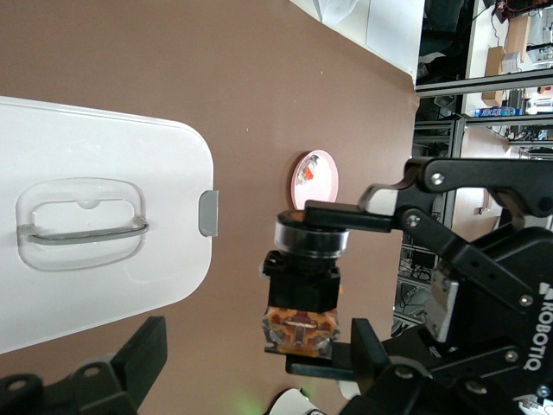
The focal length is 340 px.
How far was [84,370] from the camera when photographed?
10.6 centimetres

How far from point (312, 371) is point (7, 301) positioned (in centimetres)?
31.2

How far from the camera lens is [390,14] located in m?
1.064

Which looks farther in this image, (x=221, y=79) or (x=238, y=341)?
(x=238, y=341)

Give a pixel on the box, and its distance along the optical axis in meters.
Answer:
(86, 173), 0.343 meters

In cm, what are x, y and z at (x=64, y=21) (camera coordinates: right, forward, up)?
(-28.3, 43.7, 25.0)

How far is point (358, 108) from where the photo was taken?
98.0cm

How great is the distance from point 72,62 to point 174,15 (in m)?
0.187

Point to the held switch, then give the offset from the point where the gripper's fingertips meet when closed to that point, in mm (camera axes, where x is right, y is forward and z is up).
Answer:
[301,298], offset (20, -22, 25)

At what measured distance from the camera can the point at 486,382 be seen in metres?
0.097

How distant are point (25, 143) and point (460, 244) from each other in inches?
14.00

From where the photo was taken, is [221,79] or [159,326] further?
[221,79]

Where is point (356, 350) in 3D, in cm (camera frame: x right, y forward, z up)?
(3.2, 13.9, -5.8)

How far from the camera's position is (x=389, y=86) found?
1104mm

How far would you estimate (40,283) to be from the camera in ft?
1.067

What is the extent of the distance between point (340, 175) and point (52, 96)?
0.703m

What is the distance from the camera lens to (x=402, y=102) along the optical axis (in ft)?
3.906

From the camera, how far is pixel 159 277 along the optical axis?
42.0cm
